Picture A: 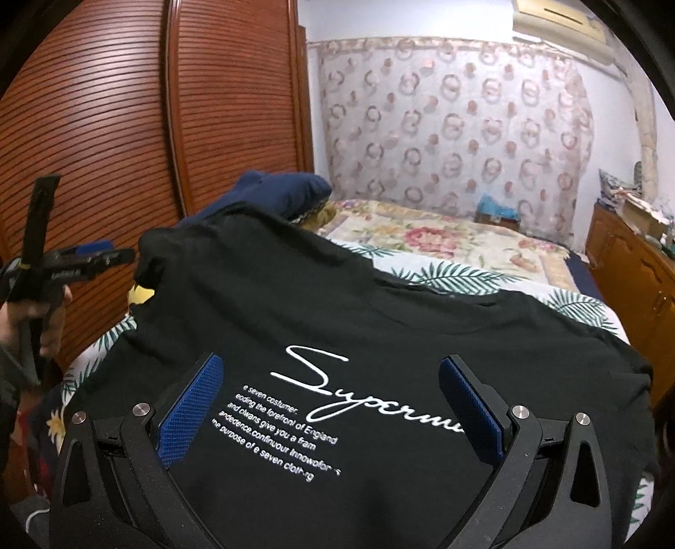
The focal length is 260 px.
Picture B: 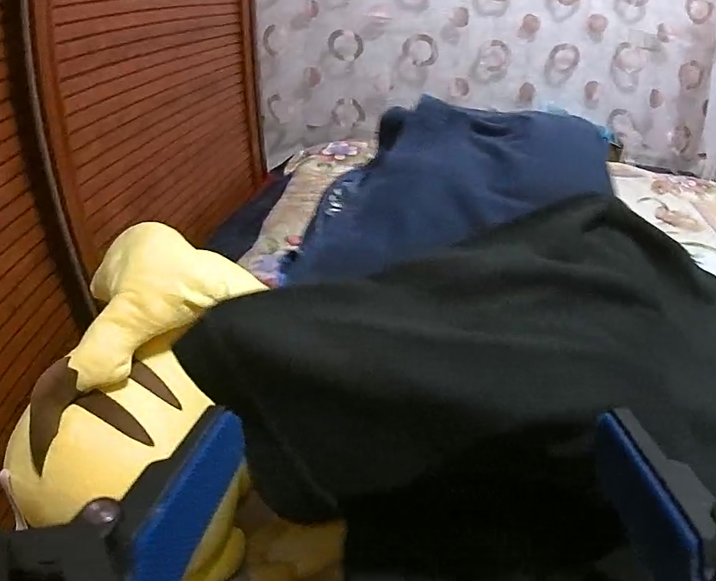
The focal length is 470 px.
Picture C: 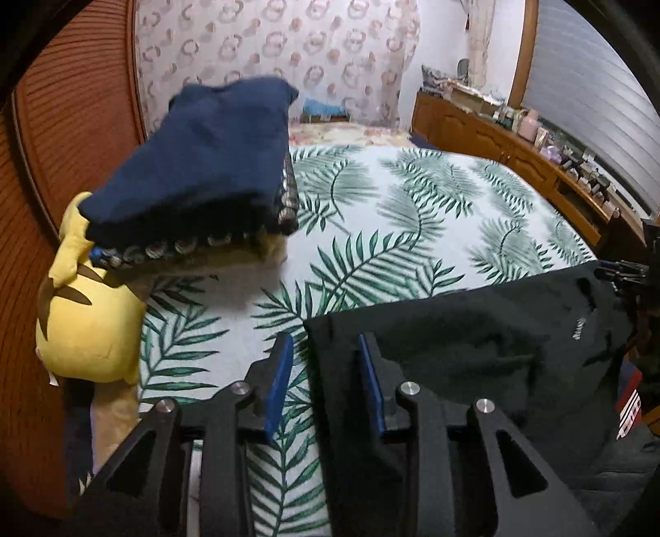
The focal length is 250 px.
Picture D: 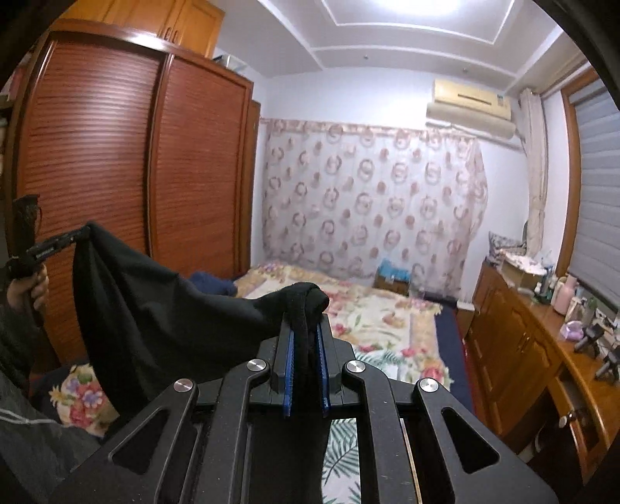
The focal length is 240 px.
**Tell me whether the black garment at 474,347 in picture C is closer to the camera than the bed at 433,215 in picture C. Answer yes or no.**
Yes.

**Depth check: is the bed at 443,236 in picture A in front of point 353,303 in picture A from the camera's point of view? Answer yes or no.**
No.

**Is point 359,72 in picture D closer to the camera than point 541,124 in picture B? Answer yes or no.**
No.

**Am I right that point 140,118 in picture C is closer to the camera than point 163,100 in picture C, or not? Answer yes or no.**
Yes.

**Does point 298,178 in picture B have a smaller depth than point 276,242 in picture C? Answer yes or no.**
No.

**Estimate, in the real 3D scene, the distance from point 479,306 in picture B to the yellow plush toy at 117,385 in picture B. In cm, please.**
Approximately 32.7 centimetres.

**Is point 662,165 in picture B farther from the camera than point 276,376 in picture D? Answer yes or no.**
Yes.

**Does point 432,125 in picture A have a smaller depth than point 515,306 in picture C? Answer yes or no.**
No.

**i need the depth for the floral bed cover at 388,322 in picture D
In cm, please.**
Approximately 125.2 centimetres.

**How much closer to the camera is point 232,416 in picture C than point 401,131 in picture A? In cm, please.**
167.0 centimetres.

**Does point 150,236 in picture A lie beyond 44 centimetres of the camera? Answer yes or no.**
No.

